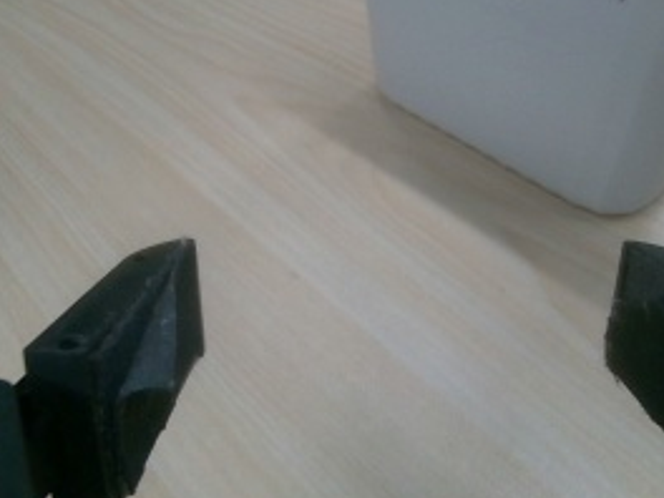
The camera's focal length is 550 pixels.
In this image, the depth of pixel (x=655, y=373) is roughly 3.3in.
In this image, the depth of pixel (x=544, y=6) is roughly 6.4in.
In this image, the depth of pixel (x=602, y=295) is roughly 7.6in.
